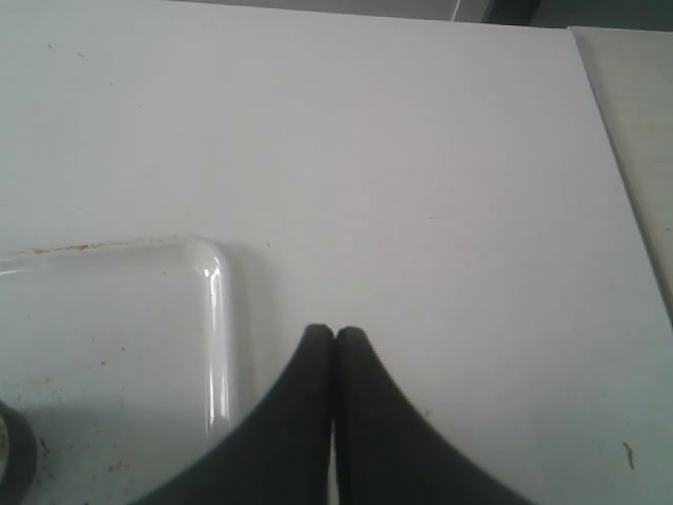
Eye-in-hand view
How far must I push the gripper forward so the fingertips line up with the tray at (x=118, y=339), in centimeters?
About 15.8 cm.
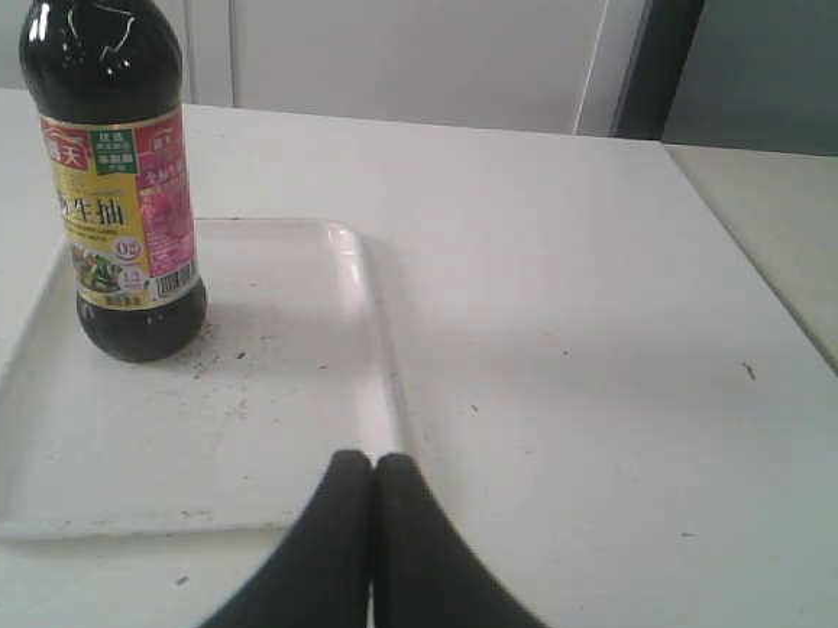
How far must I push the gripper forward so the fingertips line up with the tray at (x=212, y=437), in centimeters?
About 20.1 cm.
